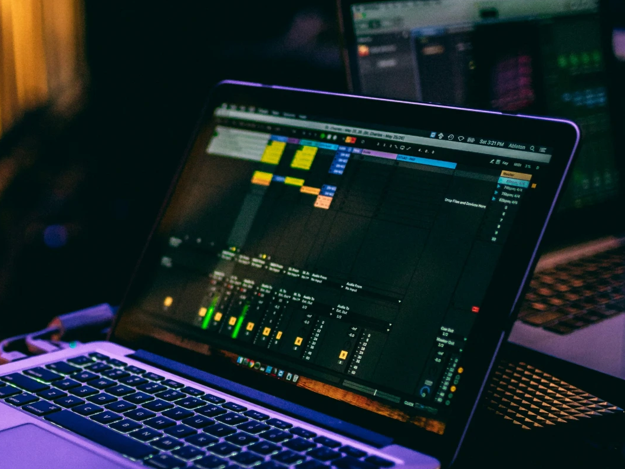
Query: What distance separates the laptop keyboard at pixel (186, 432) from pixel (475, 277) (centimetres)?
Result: About 18.3 cm.
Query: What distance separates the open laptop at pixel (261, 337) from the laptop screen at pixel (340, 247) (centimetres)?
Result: About 7.3 cm.
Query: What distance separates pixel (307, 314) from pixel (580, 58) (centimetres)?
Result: About 43.8 cm.
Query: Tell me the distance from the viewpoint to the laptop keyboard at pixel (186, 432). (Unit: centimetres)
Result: About 75.1 cm.
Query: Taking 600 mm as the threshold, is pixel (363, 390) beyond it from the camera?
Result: Yes.
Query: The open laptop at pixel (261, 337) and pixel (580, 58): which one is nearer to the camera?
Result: The open laptop at pixel (261, 337).
